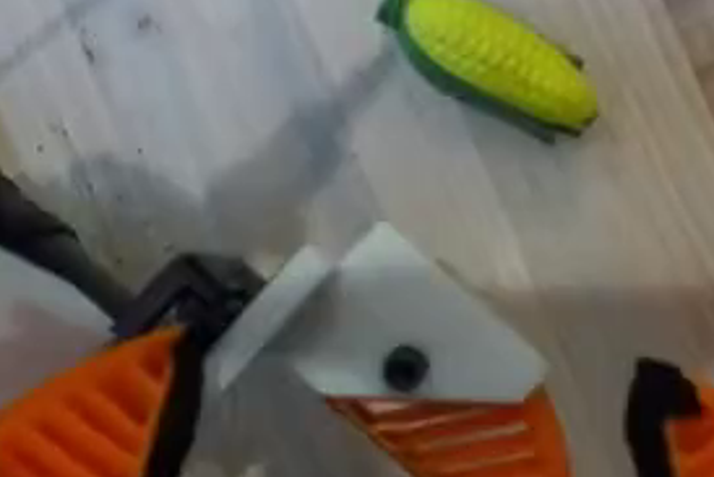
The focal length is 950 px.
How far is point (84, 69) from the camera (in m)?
0.405
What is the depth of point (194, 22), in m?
0.400
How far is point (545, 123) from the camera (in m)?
0.376
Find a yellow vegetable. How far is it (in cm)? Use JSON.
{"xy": [478, 50], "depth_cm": 36.1}
